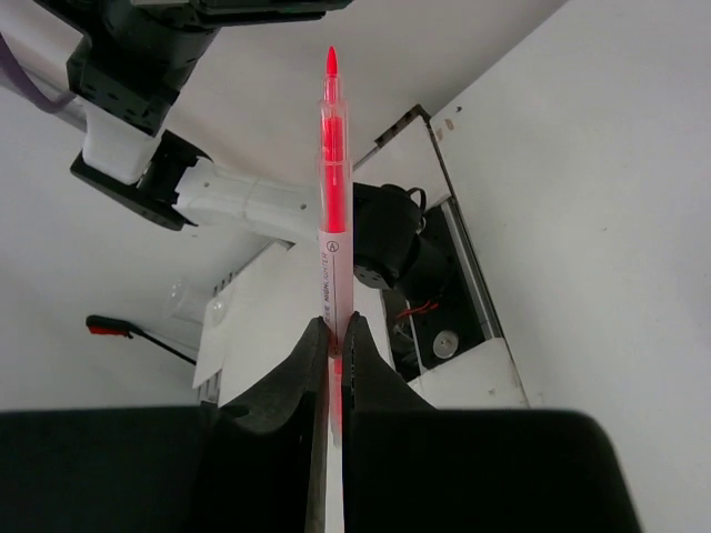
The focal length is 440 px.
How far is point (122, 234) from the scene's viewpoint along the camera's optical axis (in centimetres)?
84.4

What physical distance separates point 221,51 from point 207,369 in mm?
542

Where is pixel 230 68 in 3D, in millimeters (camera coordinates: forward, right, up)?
(616, -179, 284)

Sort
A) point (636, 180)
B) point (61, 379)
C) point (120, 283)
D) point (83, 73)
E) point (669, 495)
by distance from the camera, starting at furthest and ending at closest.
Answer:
point (61, 379) → point (120, 283) → point (636, 180) → point (669, 495) → point (83, 73)

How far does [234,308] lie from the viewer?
0.856 metres

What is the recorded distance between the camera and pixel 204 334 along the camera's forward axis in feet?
2.931

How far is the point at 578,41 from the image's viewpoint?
49.5cm

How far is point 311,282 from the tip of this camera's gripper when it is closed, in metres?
0.544

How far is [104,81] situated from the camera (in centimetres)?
24.0

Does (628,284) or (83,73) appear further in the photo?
(628,284)

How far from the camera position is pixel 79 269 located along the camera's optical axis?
0.903 m

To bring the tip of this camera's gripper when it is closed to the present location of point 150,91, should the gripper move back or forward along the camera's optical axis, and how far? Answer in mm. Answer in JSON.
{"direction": "forward", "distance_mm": 95}

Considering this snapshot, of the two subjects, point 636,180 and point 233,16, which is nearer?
point 233,16

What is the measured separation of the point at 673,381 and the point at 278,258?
0.644 meters

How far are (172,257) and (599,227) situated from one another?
0.786m

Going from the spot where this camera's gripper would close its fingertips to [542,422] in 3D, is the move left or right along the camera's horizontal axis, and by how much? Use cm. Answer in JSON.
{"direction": "right", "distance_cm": 1.9}

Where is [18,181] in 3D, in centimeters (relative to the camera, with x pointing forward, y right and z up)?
(73.5, -57.5, 14.9)

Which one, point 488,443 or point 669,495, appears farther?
point 669,495

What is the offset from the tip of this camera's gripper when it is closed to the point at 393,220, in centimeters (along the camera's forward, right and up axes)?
(24.6, 3.8, 6.3)

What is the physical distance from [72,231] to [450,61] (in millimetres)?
741

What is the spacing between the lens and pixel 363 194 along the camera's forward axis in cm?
40.1

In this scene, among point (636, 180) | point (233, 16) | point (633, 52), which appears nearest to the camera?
point (233, 16)

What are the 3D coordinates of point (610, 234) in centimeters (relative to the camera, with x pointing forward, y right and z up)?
(36.7, 21.3, 2.9)

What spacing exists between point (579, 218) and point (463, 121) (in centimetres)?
25.2

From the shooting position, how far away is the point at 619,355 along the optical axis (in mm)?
321

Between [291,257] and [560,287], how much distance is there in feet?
1.621

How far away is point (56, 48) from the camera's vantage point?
0.553 metres
